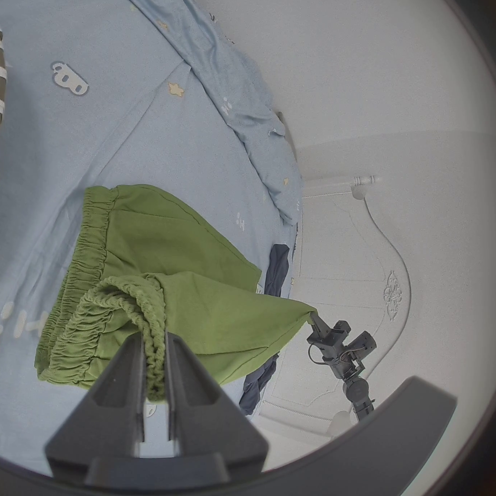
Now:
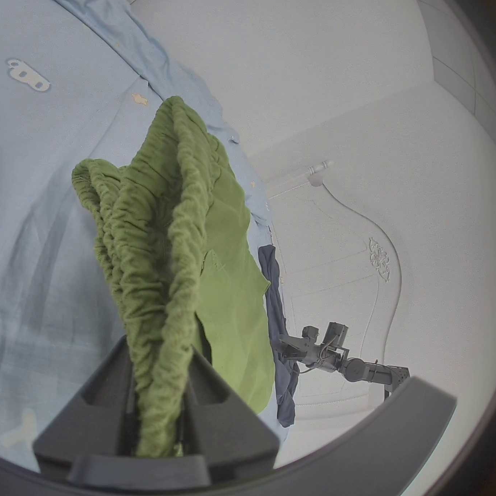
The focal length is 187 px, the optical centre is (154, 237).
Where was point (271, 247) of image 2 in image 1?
[286, 247]
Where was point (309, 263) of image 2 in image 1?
[325, 274]
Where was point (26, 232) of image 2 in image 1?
[62, 214]
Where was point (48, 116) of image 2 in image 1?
[84, 121]
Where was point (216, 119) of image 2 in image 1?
[260, 110]
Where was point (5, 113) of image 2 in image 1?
[51, 122]
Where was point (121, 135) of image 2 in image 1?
[147, 132]
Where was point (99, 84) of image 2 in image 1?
[135, 79]
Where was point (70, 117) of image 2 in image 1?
[102, 119]
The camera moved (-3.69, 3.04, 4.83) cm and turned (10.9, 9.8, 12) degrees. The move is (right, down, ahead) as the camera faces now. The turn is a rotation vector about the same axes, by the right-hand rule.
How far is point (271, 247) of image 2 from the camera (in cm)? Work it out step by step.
Same point in image 1: (286, 247)
Lens distortion: too large to triangulate
Depth ≈ 56.7 cm
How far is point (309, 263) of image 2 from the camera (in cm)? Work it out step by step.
Same point in image 1: (325, 274)
Lens distortion: too large to triangulate
Depth ≈ 80.8 cm
